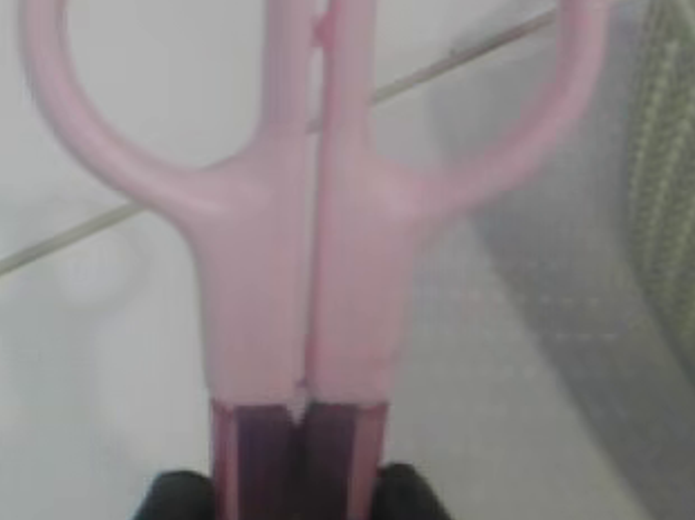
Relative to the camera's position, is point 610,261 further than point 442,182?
Yes

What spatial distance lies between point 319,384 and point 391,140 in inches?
8.15

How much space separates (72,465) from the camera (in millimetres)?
256

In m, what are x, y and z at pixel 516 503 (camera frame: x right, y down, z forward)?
(0.039, 0.056, 0.257)

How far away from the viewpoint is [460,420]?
26.7 cm

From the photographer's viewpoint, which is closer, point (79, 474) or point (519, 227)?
point (79, 474)

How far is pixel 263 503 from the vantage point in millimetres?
108

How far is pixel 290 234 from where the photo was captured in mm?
103

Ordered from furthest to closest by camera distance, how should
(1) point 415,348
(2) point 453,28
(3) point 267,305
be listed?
(2) point 453,28
(1) point 415,348
(3) point 267,305

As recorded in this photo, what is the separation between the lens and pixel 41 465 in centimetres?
25.5

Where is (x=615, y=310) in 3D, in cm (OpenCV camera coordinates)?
(6.7, 1.3, 28.4)

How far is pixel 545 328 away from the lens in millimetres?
281

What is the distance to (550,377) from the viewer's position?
27.4 centimetres

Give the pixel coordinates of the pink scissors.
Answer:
[314,187]

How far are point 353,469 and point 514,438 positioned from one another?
0.16 metres

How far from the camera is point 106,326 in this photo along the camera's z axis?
275 mm

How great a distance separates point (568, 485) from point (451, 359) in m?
0.04

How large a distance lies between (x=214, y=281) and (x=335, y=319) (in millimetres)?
12
